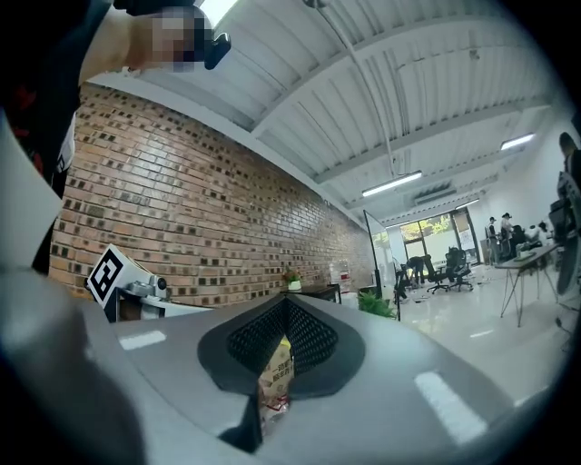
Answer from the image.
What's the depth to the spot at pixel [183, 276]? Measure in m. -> From the viewpoint of this photo, the spot at pixel [183, 276] is 0.64 m away.
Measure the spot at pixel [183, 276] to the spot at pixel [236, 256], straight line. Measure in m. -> The distance of the spot at pixel [183, 276] from the spot at pixel [236, 256] is about 0.38 m.
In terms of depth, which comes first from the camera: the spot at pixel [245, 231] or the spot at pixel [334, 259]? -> Between the spot at pixel [245, 231] and the spot at pixel [334, 259], the one closer to the camera is the spot at pixel [245, 231].
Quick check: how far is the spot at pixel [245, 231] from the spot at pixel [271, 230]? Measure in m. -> The distance from the spot at pixel [245, 231] to the spot at pixel [271, 230] is 0.29 m.
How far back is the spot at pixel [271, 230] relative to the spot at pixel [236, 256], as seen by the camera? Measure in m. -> Measured from the camera, the spot at pixel [271, 230] sits behind the spot at pixel [236, 256] by 0.34 m.
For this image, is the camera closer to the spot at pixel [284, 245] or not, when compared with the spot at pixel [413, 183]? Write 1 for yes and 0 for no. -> 1
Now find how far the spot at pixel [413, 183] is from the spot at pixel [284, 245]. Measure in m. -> The distance of the spot at pixel [284, 245] from the spot at pixel [413, 183] is about 3.62 m.
